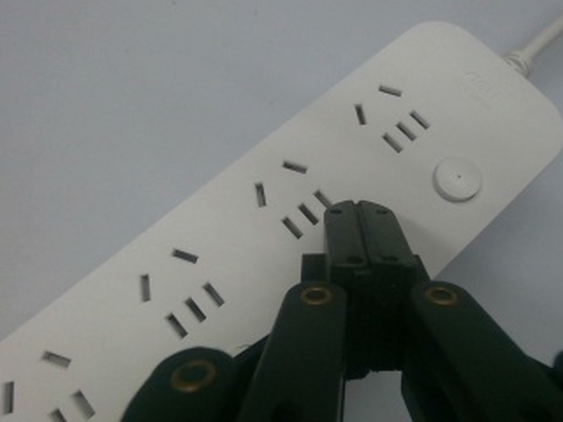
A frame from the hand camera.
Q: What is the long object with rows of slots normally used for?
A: Plugging in electrical devices
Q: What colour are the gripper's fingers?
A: Black
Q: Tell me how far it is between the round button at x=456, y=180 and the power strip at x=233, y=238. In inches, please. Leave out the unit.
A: 2.7
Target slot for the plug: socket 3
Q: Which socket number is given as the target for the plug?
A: Socket 3
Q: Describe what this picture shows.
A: A dark gripper is held over a white power strip with several sockets and a round button, lying on a plain pale surface.
